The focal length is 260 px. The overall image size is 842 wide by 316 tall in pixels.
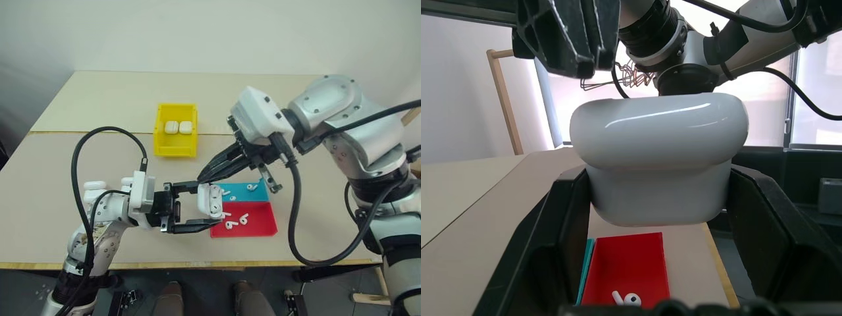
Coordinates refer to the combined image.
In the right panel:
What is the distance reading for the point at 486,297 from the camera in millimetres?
55

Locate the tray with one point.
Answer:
[629,264]

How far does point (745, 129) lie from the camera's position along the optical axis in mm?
73

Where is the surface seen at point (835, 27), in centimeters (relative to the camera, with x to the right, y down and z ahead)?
(17.5, -11.2, 21.6)

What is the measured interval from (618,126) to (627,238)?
23.5cm

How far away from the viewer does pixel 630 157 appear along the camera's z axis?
75 millimetres

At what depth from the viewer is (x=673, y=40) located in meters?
0.259

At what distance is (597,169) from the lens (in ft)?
0.281

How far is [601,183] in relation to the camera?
3.50 inches

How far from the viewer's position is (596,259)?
0.276 m

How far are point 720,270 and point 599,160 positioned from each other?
24.6cm

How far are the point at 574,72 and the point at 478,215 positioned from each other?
0.493 m

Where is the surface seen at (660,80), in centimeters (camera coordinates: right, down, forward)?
(3.5, -9.2, 30.2)

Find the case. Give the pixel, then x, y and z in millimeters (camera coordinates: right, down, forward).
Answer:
(657, 158), at (8, 0, 75)

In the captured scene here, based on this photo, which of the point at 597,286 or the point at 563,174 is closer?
the point at 563,174

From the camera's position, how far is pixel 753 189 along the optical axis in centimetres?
7.5

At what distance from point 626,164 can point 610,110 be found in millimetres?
17

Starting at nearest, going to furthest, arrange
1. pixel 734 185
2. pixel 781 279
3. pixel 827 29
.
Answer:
pixel 781 279 < pixel 734 185 < pixel 827 29

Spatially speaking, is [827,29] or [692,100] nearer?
[692,100]
